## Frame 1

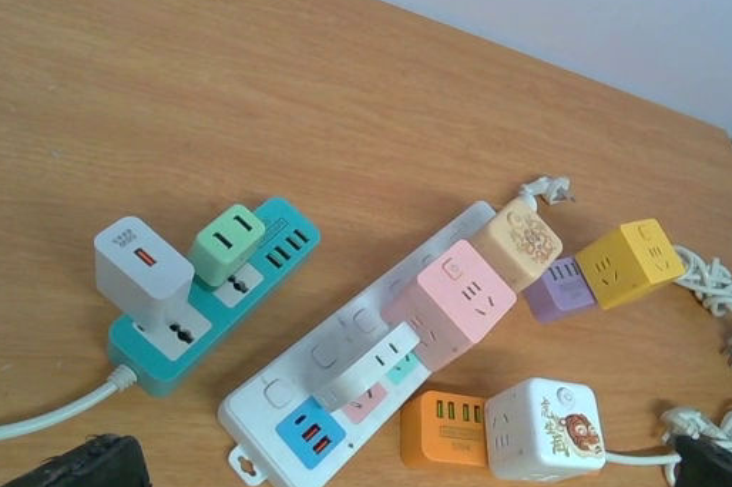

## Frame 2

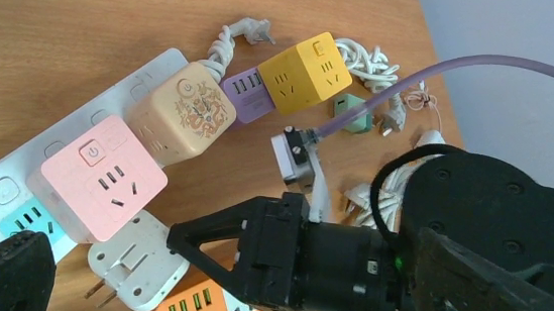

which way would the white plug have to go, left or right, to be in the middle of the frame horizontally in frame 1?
right
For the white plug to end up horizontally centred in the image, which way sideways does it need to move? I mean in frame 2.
right
